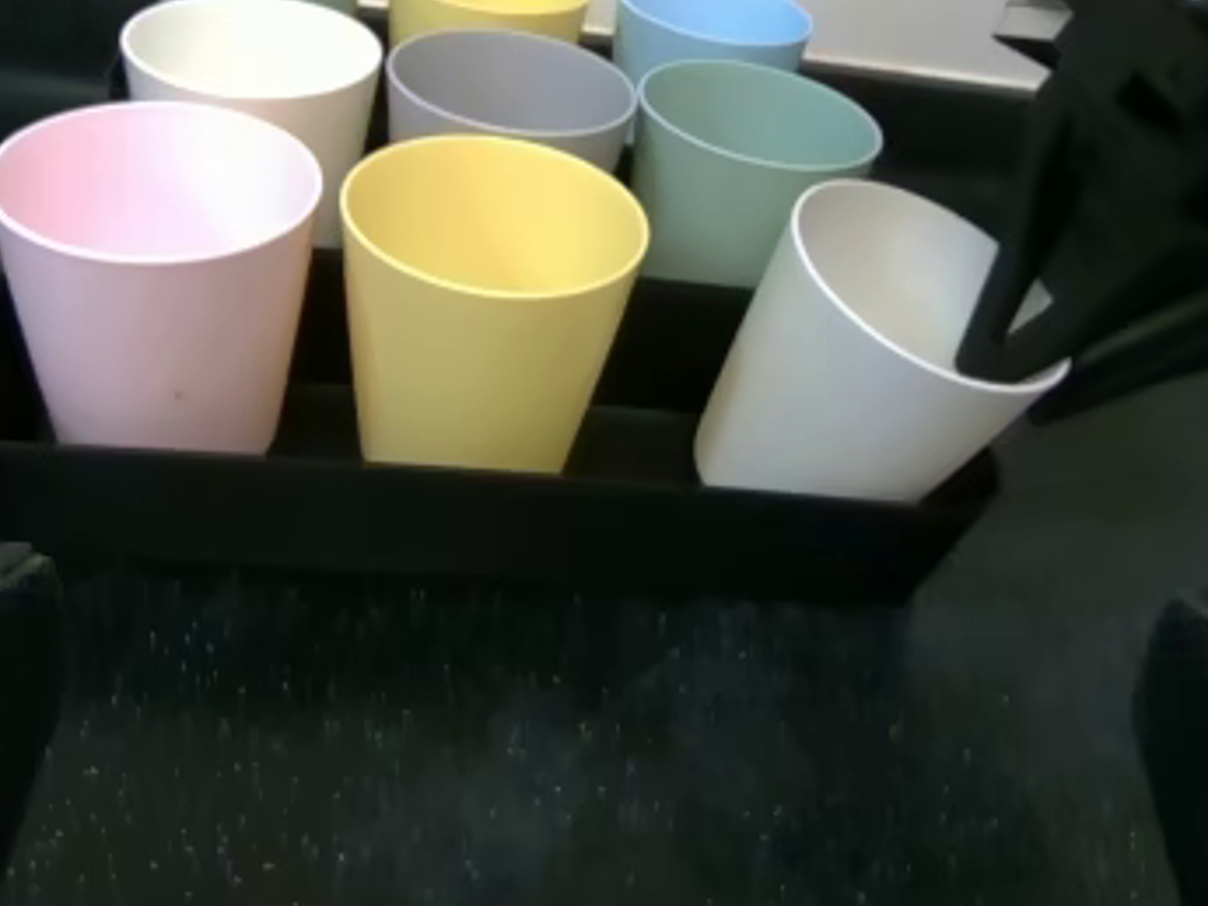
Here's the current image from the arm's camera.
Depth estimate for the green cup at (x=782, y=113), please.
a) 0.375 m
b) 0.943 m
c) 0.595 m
a)

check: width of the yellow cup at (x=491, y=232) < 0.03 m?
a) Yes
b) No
b)

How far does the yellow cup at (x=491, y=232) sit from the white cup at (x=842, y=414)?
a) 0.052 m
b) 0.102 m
b)

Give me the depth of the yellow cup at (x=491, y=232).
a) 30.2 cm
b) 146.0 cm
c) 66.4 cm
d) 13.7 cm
a)

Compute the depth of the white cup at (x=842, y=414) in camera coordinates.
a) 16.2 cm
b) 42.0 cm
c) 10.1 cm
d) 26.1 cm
d)

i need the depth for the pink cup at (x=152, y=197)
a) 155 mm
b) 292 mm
b)

